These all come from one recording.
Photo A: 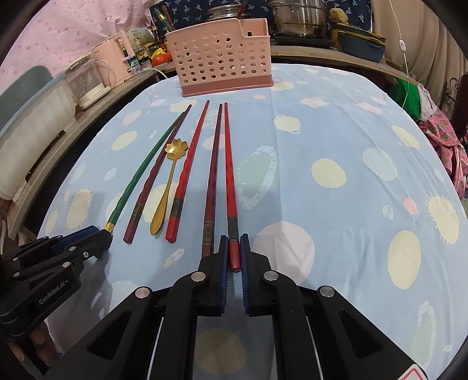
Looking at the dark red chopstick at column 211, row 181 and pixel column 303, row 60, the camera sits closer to the dark red chopstick at column 211, row 181.
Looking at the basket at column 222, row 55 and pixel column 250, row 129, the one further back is the basket at column 222, row 55.
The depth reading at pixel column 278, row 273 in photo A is 0.079 m.
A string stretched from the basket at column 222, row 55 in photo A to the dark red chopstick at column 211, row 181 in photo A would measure 0.250 m.
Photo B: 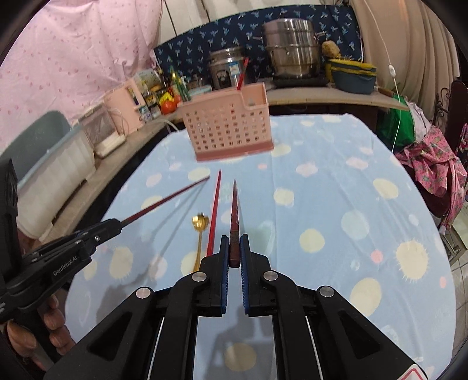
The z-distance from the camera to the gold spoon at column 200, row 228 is 0.269 m.
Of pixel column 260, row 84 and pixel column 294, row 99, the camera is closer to pixel column 260, row 84.
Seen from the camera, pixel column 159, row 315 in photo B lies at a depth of 0.057 m.
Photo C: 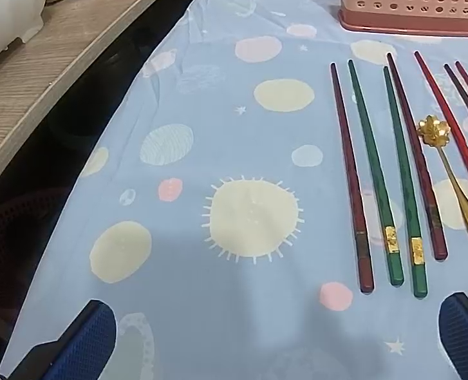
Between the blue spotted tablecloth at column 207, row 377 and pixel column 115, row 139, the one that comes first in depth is the blue spotted tablecloth at column 207, row 377.
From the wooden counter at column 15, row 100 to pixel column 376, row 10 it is 0.398 m.
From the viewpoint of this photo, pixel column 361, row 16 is 0.408 m away.
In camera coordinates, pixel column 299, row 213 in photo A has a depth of 0.132 m.
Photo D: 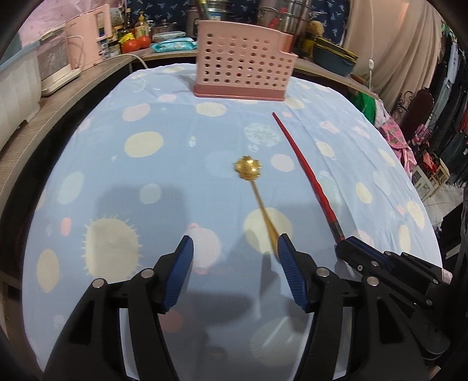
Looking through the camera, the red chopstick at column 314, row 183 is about 0.198 m away.
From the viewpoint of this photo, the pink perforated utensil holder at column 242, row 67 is 0.259 m away.
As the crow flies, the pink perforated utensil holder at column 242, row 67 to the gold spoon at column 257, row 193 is 0.229 m.
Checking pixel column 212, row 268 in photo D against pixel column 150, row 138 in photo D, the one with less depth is pixel column 212, row 268 in photo D.
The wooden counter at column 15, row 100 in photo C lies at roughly 0.342 m from the camera.
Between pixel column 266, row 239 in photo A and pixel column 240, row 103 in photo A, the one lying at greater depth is pixel column 240, row 103 in photo A.
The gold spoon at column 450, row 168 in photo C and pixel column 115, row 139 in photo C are 0.282 m apart.
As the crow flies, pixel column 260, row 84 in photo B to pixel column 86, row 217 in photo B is 0.552 m.
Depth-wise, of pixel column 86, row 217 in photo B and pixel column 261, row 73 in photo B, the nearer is pixel column 86, row 217 in photo B.
